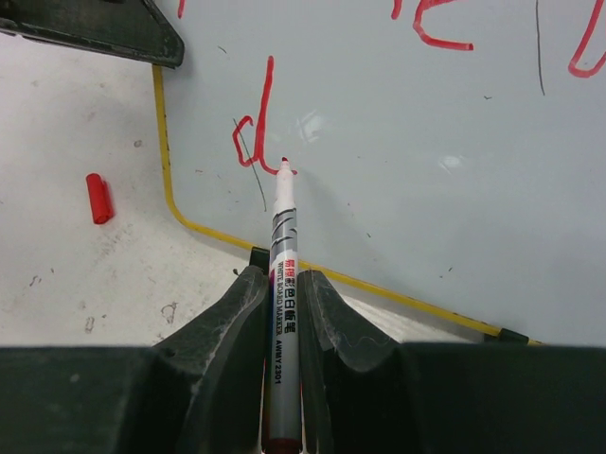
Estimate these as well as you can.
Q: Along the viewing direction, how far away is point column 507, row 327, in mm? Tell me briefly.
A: Point column 507, row 327 sits 216 mm from the camera.
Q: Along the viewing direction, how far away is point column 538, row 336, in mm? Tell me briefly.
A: Point column 538, row 336 sits 212 mm from the camera.
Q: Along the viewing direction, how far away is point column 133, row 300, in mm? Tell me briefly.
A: Point column 133, row 300 sits 283 mm from the camera.
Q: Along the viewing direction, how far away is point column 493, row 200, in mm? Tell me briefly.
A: Point column 493, row 200 sits 187 mm from the camera.
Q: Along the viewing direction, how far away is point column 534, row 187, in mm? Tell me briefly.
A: Point column 534, row 187 sits 178 mm from the camera.
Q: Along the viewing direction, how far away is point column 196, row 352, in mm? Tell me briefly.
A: Point column 196, row 352 sits 72 mm from the camera.
